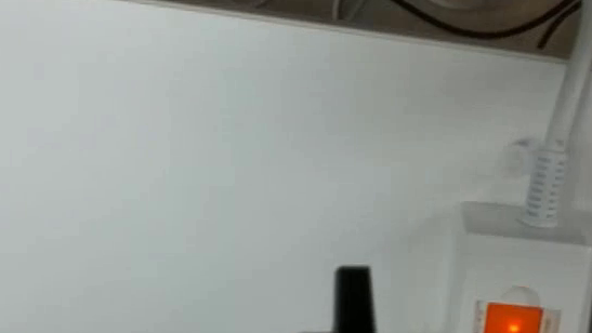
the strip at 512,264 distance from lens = 29.9cm
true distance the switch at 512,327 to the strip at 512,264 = 2.8cm
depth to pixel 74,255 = 36.6cm
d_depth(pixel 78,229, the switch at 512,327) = 5.4cm
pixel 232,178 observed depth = 34.4cm
